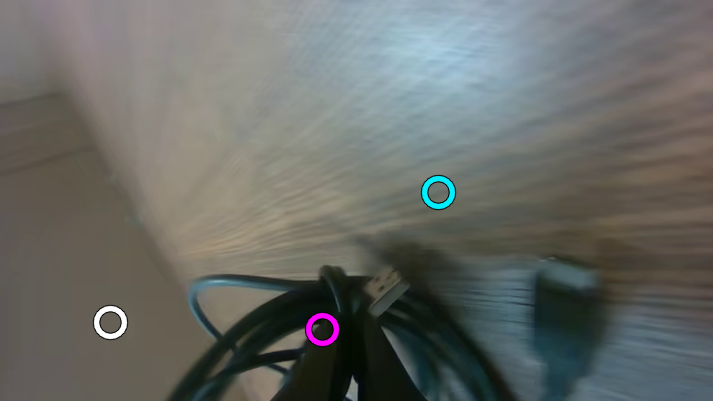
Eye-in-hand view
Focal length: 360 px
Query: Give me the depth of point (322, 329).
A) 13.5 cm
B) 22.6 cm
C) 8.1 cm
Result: C
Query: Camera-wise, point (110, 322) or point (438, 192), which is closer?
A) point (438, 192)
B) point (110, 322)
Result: A
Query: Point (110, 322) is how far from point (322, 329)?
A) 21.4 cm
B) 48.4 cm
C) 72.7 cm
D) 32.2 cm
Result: C
